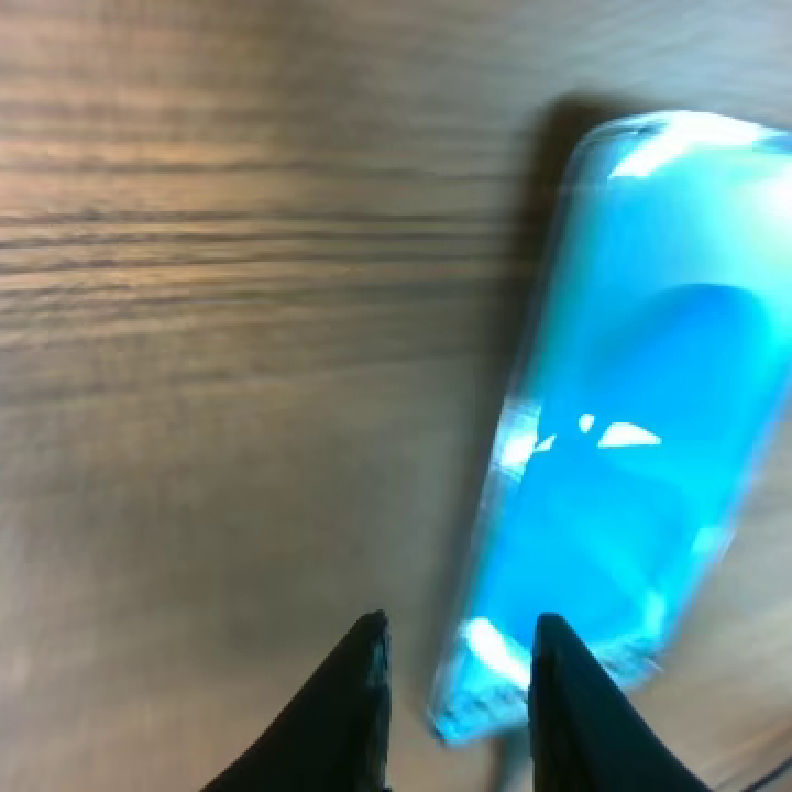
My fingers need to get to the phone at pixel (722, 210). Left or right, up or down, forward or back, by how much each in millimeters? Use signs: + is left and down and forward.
[-42, -48, +49]
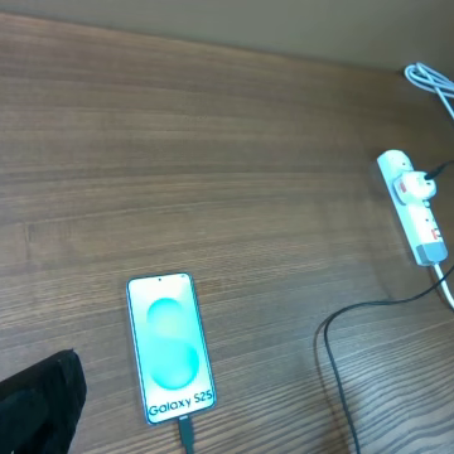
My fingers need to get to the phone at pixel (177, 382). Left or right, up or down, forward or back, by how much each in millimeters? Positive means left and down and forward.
[+112, +248, +229]
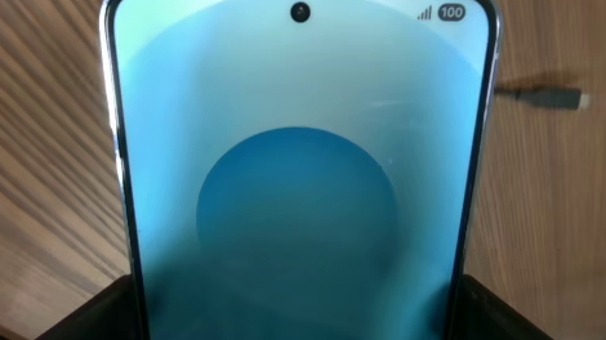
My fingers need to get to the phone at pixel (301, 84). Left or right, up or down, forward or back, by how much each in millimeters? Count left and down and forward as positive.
[-1, -50, +2]
